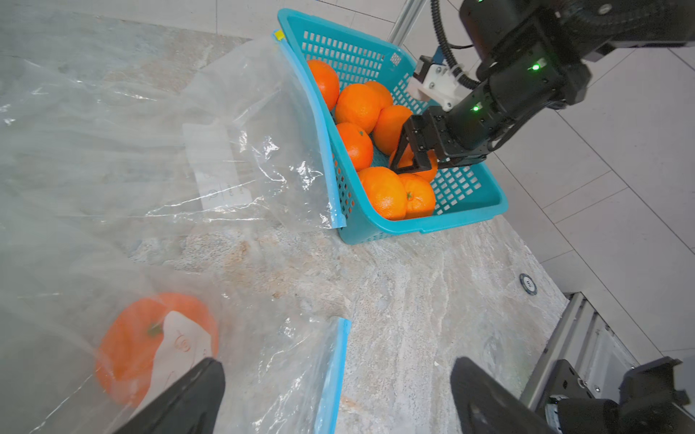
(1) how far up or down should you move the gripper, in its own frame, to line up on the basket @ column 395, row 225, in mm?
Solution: down by 23 millimetres
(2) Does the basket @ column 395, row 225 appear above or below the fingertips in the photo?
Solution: above
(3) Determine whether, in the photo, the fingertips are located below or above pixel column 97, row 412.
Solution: above
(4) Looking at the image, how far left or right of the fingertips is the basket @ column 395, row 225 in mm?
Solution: right by 54 millimetres
